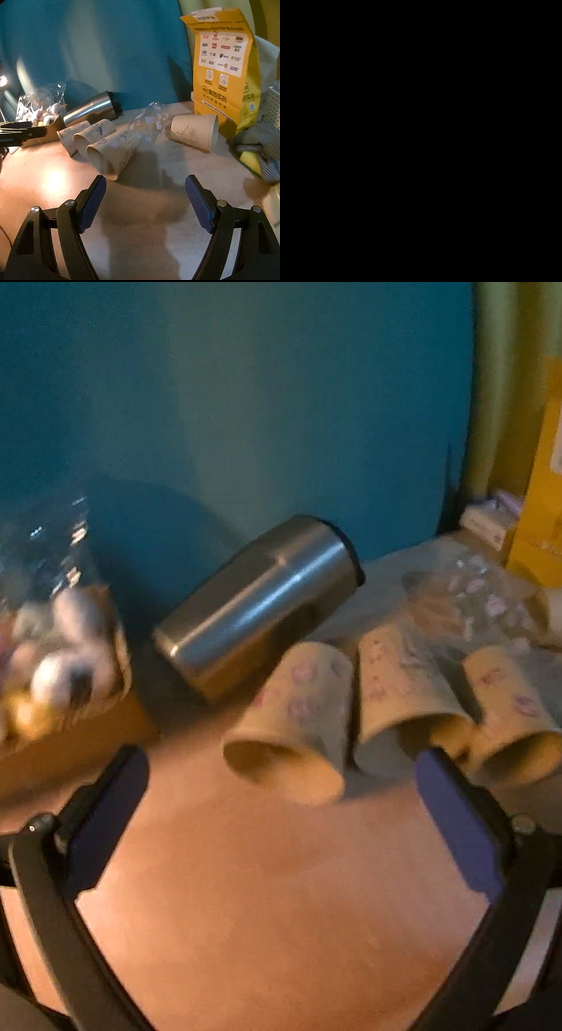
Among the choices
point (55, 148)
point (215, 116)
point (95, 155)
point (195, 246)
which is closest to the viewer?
point (195, 246)

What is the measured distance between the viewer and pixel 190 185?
0.103 m

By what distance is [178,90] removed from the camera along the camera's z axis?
402mm

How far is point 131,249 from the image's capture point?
5.29 inches

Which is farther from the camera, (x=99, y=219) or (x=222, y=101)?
(x=222, y=101)

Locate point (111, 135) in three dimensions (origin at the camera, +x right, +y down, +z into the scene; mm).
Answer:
(-51, -8, 235)

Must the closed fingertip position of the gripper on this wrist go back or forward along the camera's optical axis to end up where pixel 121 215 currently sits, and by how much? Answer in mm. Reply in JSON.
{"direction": "forward", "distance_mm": 50}

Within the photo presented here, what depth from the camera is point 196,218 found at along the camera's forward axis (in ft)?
0.494

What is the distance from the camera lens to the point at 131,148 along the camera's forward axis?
235 mm

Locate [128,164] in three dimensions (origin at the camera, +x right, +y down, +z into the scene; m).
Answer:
(-0.023, 0.047, 0.256)

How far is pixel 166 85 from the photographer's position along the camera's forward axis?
1.270 feet

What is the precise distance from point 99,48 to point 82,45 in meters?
0.057

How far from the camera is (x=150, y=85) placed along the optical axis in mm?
388

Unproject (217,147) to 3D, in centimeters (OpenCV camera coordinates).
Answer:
(15.7, 1.4, 23.7)

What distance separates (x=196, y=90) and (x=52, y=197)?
16.01 inches

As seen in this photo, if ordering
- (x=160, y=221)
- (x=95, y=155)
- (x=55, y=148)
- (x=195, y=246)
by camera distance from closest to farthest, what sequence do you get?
(x=195, y=246)
(x=160, y=221)
(x=95, y=155)
(x=55, y=148)

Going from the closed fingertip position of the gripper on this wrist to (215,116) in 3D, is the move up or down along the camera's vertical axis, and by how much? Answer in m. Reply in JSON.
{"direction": "up", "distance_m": 0.080}

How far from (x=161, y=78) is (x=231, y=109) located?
0.799 feet

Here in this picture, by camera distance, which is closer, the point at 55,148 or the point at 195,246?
the point at 195,246

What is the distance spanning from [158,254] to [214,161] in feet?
0.604

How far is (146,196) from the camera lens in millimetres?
197

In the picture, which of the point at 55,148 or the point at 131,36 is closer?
the point at 131,36

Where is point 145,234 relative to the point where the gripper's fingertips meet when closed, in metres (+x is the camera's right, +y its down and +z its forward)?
(-0.002, 0.092, 0.021)

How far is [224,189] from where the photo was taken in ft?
0.560

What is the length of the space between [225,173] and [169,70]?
326 millimetres

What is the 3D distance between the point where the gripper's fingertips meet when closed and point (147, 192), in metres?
0.087

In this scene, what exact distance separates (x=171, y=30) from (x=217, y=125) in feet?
0.987
